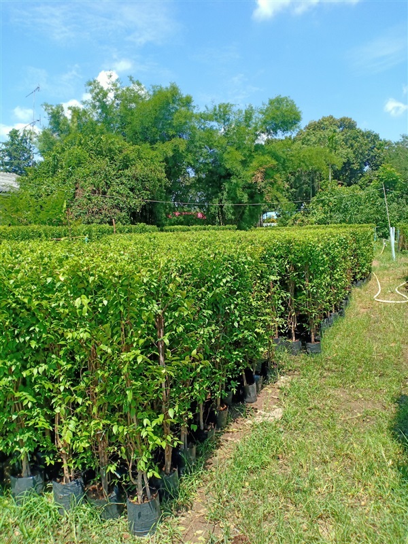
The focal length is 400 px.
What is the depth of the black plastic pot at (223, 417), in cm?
326.0
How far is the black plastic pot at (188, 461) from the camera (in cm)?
263.7
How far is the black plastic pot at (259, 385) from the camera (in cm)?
398.2
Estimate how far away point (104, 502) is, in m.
2.277
